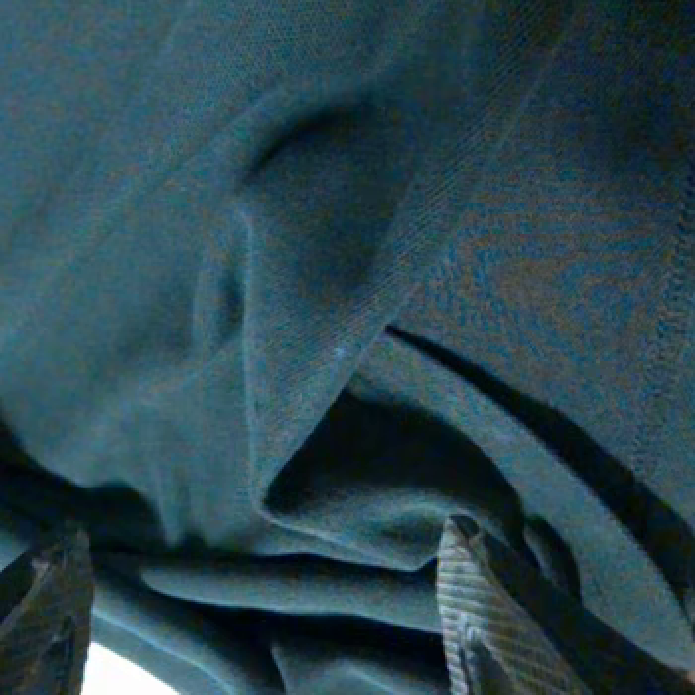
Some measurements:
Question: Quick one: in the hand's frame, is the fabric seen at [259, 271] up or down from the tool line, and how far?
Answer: up by 1.0 in

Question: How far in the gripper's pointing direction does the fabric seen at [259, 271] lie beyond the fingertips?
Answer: 2.5 in

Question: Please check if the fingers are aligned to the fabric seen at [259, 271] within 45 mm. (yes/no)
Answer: yes

